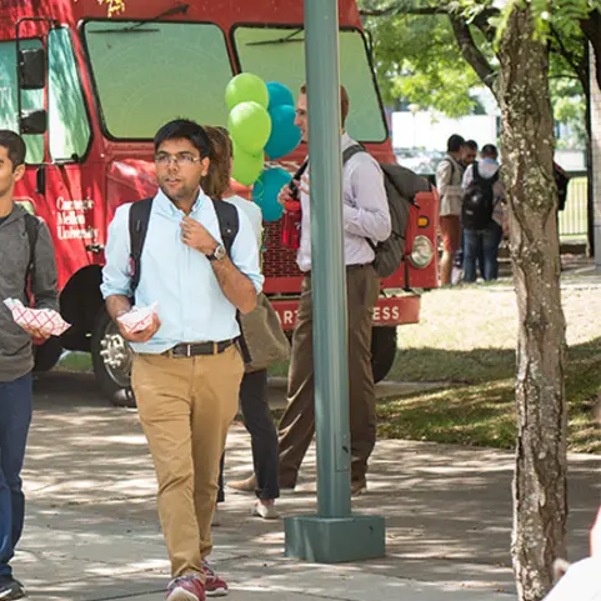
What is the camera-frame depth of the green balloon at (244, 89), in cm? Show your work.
Edge pixels: (224, 93), (268, 93)
Physical size parallel to the image plane ~ 24.6 cm
Size in the image = 268 - 224 = 44 px
Focal length ~ 2890 px
Depth = focal length * physical size / size in the image = 2890 * 24.6 / 44 = 1615.8 cm
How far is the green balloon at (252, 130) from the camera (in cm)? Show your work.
Edge pixels: (251, 101), (251, 153)
Physical size parallel to the image plane ~ 27.8 cm
Size in the image = 153 - 101 = 52 px
Depth = focal length * physical size / size in the image = 2890 * 27.8 / 52 = 1545.0 cm
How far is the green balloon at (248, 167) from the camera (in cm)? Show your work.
Edge pixels: (240, 147), (240, 184)
Physical size parallel to the image plane ~ 19.9 cm
Size in the image = 184 - 147 = 37 px
Depth = focal length * physical size / size in the image = 2890 * 19.9 / 37 = 1554.4 cm
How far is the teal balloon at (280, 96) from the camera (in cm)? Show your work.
Edge pixels: (269, 81), (269, 112)
Physical size parallel to the image plane ~ 18.2 cm
Size in the image = 112 - 81 = 31 px
Depth = focal length * physical size / size in the image = 2890 * 18.2 / 31 = 1696.7 cm
